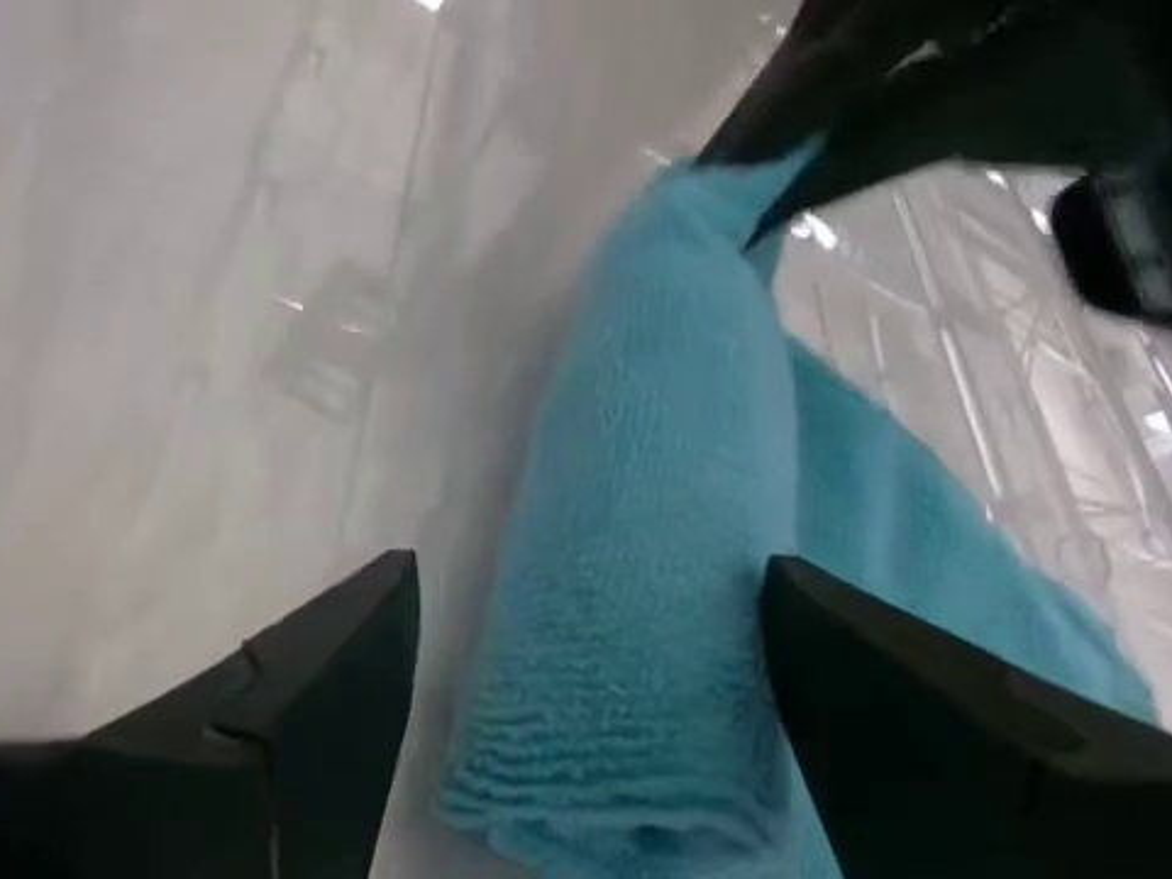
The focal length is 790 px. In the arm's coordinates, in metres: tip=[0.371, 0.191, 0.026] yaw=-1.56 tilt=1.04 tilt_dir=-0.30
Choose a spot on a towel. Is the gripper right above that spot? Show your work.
Towel: at (716, 462)
Going straight down, the gripper lands at: (582, 585)
Error right in the picture ≈ 0.019 m
Error up in the picture ≈ 0.021 m
Picture right, in the arm's axes = (cos(yaw), sin(yaw)) = (cos(-1.56), sin(-1.56)) = (0.011, -1.000)
Picture up, in the arm's axes = (-sin(yaw), cos(yaw)) = (1.000, 0.011)
Move = error right × picture right + error up × picture up = 0.019 × (0.011, -1.000) + 0.021 × (1.000, 0.011) = (0.021, -0.019) m
New position = tip + move = (0.371, 0.191) + (0.021, -0.019) = (0.392, 0.172) m
Distance to move = √(0.021² + (-0.019)²) = 0.028 m
Lined up (within 0.02 m)? 0.028 ≥ 0.02, so no
